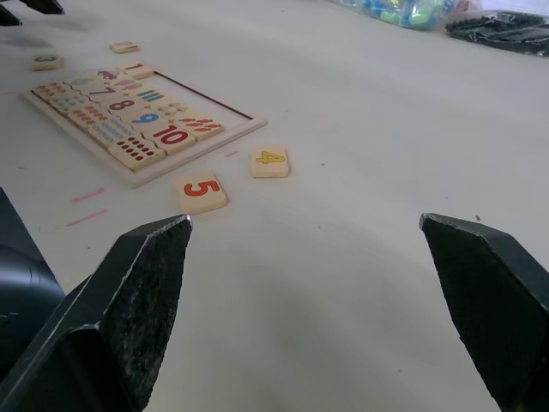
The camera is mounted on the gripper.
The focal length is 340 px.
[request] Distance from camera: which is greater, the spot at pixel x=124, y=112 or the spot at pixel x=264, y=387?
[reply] The spot at pixel x=124, y=112
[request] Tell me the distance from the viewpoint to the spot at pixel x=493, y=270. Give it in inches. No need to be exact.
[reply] ~3 in
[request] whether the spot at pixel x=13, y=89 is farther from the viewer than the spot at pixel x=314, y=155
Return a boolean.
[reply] True
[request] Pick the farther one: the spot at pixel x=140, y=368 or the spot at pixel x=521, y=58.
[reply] The spot at pixel x=521, y=58
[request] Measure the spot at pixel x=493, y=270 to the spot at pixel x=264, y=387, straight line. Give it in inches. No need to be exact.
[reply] ~4 in
